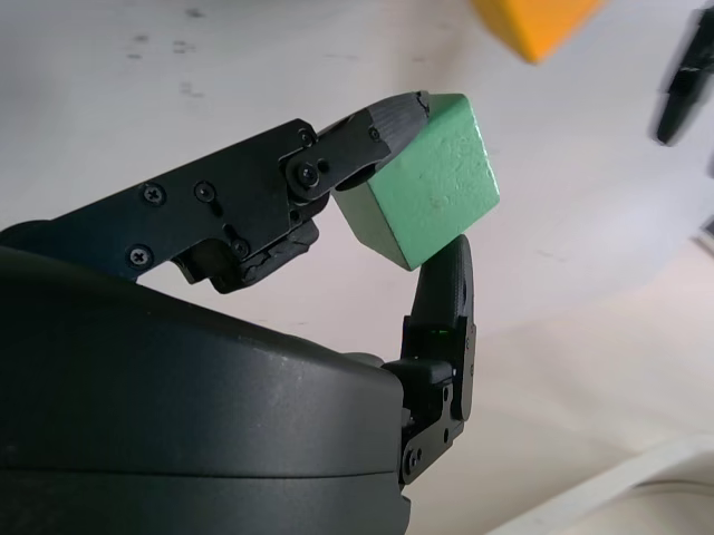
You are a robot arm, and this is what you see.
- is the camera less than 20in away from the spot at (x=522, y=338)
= No.
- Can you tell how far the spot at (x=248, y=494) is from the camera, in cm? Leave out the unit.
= 6.3
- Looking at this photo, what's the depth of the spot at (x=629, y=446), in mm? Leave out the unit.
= 801
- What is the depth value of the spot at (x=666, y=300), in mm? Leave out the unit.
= 1006
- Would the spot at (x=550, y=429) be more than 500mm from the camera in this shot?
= Yes.
